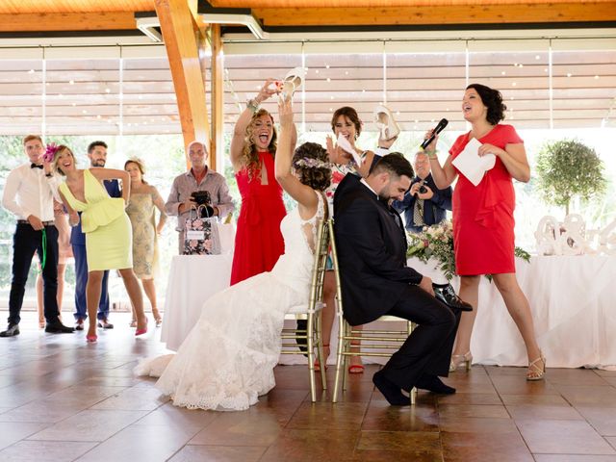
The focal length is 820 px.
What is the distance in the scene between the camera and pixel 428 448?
9.84 ft

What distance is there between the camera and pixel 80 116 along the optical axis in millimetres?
9891

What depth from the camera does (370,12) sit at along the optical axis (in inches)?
351

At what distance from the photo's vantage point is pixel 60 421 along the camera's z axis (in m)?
3.49

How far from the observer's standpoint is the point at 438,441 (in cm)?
310

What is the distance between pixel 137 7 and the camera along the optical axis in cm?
911

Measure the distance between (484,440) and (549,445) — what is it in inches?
9.3

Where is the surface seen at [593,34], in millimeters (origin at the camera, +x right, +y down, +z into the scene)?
(3054, -2106, 8789)

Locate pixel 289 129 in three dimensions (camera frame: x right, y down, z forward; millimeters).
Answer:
(-88, -477, 3855)

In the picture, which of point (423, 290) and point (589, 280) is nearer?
point (423, 290)

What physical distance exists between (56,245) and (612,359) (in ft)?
15.3

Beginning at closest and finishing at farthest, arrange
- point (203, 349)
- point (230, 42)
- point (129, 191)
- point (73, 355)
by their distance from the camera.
point (203, 349) < point (73, 355) < point (129, 191) < point (230, 42)

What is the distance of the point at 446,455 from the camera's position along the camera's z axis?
289cm

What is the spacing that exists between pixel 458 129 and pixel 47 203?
4.56m

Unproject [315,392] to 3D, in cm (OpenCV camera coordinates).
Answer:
(3, 77, 392)

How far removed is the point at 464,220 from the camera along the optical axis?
4758 millimetres

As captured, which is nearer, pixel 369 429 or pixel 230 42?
pixel 369 429

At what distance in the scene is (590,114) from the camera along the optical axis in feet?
29.7

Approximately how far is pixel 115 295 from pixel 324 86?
360cm

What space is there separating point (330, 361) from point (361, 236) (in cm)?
176

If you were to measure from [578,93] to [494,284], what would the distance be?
4697 millimetres

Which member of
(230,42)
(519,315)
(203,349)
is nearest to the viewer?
(203,349)
